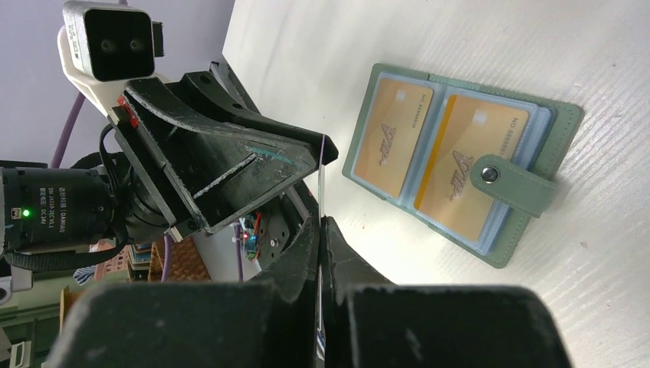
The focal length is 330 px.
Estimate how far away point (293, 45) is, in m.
0.393
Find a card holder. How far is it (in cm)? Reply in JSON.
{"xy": [508, 175], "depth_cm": 18.0}
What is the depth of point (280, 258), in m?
0.095
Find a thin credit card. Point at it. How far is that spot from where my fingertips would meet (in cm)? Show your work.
Where the fingertips would meet: at (319, 222), depth ≈ 15.0 cm
Thin credit card: at (481, 124), depth ≈ 20.7 cm
Ahead = object depth - fingertip depth = 20.7 - 15.0 = 5.7 cm
Right of the fingertips ≈ 10.1 cm
Down from the fingertips ≈ -5.5 cm
Straight-line distance = sqrt(ahead^2 + right^2 + down^2) = sqrt(5.7^2 + 10.1^2 + (-5.5)^2) = 12.8 cm
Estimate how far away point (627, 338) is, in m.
0.161
